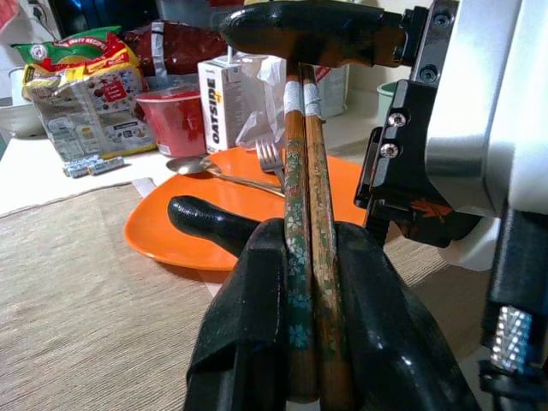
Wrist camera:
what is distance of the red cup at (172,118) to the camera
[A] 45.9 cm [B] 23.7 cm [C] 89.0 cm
A
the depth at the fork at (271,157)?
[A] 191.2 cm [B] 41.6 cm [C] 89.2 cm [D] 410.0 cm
B
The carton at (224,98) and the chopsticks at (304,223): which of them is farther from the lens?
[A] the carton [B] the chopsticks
A
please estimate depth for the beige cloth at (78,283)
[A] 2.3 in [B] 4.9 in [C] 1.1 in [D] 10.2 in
D
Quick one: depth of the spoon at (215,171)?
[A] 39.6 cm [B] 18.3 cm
A
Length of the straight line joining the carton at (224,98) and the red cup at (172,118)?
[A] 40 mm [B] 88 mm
B
